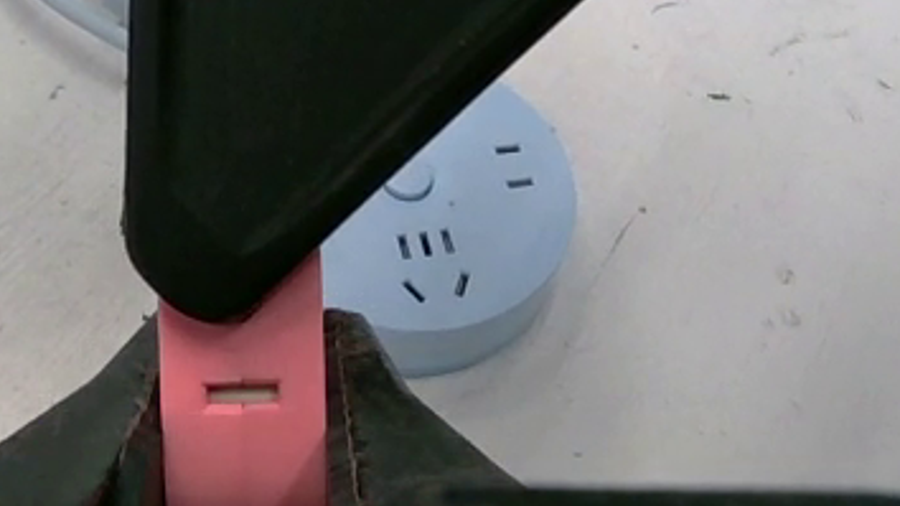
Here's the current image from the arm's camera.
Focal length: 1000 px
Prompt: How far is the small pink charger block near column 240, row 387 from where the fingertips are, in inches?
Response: About 1.9 in.

